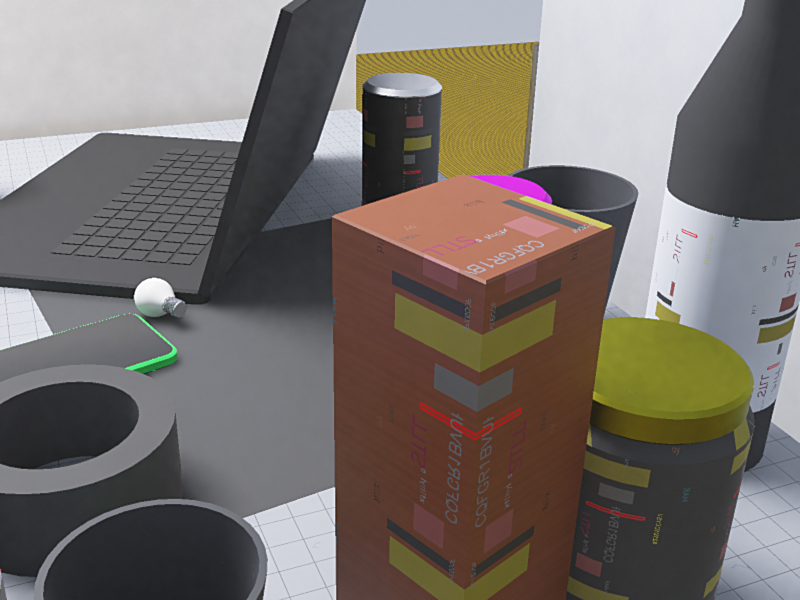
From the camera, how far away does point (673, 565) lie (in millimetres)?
382

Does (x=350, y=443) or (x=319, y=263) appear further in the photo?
(x=319, y=263)

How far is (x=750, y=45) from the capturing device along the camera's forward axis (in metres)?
0.441

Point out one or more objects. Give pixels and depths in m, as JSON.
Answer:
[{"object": "bulb", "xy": [158, 299], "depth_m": 0.654}, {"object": "jar", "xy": [660, 463], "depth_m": 0.359}]

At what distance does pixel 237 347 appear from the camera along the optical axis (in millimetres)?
635

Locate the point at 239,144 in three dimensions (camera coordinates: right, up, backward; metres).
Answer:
(-0.165, 0.160, -0.984)

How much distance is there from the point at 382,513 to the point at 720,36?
2.391 ft

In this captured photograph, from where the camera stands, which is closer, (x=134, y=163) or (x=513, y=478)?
(x=513, y=478)

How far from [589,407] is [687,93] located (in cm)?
71.1

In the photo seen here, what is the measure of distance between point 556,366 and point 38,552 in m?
0.260

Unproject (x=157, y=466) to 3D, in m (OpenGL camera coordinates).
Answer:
(-0.116, -0.080, -0.457)

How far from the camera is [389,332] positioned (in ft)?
1.063

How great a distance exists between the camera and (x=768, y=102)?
0.437 metres

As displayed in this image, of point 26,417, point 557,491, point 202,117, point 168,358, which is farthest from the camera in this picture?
point 202,117

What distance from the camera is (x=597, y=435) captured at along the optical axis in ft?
1.208

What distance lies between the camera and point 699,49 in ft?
3.133

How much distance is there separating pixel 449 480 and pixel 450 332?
2.21 inches

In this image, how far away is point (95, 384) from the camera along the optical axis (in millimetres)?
503
